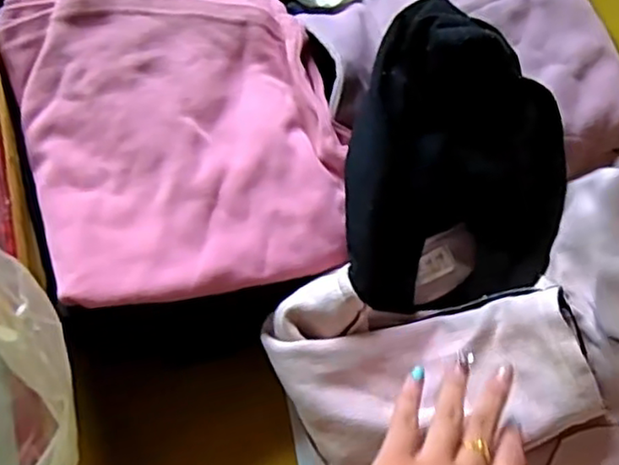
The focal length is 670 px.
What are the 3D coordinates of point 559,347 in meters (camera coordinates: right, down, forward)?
(0.162, 0.074, 0.423)

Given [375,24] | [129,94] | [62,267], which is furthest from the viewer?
[375,24]

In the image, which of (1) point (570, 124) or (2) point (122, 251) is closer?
(2) point (122, 251)

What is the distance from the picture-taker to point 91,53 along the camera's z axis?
0.47 metres

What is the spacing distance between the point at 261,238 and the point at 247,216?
1.8cm

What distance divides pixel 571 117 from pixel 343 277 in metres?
0.22

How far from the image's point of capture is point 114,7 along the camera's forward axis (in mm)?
473

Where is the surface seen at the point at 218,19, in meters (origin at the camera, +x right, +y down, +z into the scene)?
(-0.068, -0.159, 0.494)

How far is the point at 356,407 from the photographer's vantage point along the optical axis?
0.43 m

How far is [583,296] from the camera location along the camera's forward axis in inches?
17.26

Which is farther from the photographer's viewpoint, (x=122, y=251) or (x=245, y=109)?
(x=245, y=109)

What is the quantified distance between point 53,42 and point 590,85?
15.66 inches

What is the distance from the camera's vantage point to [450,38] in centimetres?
42.5

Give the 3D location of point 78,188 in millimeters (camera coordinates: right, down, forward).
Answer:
(-149, -29, 445)

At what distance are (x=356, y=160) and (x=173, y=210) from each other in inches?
4.96

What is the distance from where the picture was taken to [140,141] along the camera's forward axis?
457 mm

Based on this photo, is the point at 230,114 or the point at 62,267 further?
the point at 230,114

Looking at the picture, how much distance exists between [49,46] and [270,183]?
181 mm

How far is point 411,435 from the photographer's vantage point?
0.38 metres

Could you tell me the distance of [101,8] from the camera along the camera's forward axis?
1.543ft

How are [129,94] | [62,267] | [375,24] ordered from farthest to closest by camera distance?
[375,24], [129,94], [62,267]

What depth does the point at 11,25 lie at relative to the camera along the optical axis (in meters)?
0.48

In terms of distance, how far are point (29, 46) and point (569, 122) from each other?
0.40 meters
